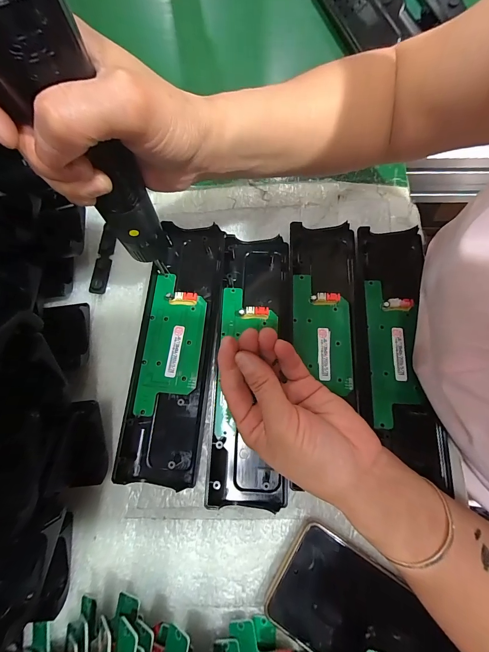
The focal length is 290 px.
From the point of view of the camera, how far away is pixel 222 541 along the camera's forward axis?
246 millimetres

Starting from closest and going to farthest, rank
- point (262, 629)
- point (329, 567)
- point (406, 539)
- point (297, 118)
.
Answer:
point (406, 539), point (297, 118), point (262, 629), point (329, 567)

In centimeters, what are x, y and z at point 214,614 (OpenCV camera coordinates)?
(-2.4, 23.0, 23.4)

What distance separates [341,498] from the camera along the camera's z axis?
0.572ft

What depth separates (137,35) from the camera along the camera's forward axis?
775mm

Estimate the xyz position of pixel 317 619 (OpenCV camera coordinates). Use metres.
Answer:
(0.061, 0.246, 0.246)

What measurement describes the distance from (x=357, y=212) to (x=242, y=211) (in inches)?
4.99

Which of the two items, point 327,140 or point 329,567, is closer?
point 327,140

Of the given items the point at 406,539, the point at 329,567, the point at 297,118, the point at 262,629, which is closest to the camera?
the point at 406,539

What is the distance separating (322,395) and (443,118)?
0.711 ft

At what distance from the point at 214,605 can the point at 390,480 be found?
0.181 m

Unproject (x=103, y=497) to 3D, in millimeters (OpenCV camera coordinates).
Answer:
(-125, 151, 258)

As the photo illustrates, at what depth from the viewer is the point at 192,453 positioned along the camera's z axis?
0.867ft

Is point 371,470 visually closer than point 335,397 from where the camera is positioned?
Yes

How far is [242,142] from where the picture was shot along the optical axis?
0.190 metres

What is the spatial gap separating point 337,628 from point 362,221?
38.1 centimetres

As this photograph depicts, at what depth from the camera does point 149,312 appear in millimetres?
292

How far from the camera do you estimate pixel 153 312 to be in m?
0.290

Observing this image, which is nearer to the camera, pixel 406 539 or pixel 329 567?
pixel 406 539

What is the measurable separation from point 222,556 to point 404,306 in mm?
272

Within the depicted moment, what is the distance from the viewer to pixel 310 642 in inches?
8.78

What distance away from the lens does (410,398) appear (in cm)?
26.1

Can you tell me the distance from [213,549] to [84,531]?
0.112m
